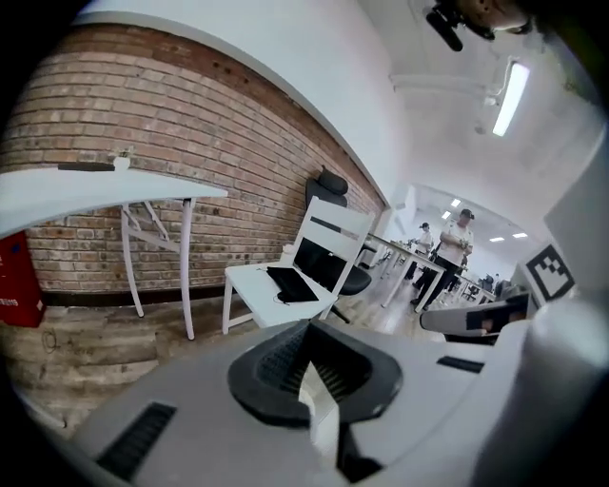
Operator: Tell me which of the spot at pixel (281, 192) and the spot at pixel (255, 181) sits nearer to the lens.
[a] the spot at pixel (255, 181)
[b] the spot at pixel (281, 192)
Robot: a
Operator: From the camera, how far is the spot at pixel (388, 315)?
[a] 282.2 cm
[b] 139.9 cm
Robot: b
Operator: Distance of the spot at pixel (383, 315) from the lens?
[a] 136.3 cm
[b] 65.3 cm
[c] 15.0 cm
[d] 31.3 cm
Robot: a
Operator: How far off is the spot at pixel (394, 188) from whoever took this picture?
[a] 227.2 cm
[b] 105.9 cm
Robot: a
